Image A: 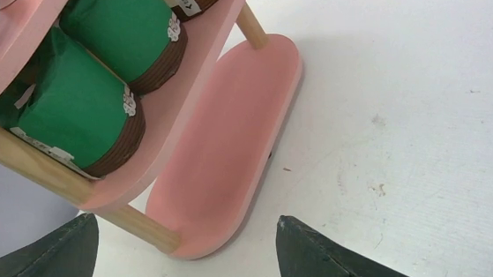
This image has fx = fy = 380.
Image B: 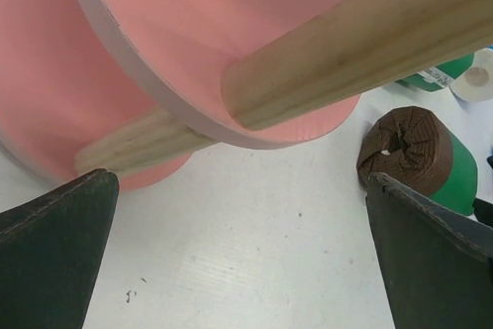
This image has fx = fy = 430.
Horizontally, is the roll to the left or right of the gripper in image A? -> Left.
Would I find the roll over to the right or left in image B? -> Right.
